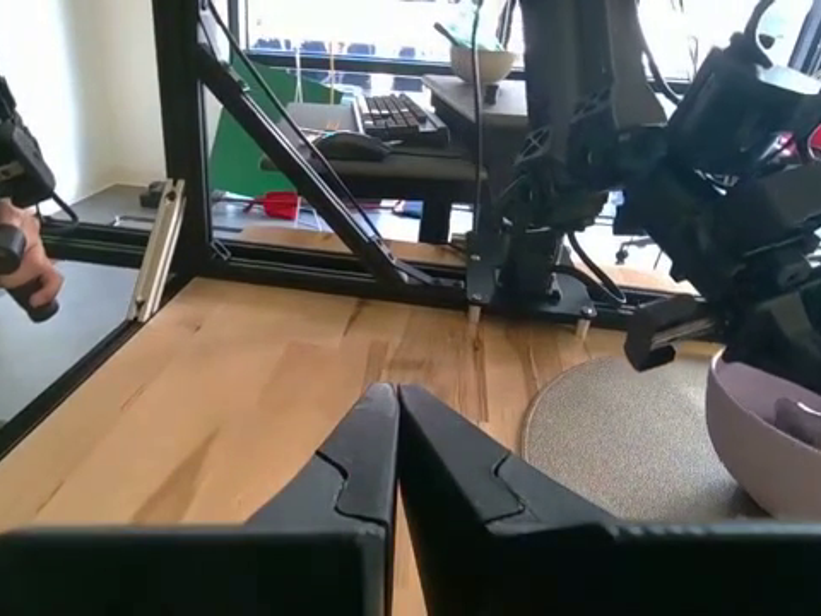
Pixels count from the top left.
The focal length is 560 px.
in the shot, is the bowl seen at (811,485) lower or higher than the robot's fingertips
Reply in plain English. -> The bowl seen at (811,485) is lower in the shot.
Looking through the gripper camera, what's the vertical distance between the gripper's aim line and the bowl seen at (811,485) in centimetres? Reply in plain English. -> From the hand camera's perspective, the bowl seen at (811,485) is offset from the gripper centerline by 13 cm down.
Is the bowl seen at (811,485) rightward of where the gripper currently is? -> yes
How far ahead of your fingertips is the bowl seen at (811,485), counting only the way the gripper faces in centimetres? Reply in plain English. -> Looking down the gripper's axis, the fingertips are behind the bowl seen at (811,485) by 14 cm.
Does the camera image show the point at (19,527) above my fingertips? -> No.
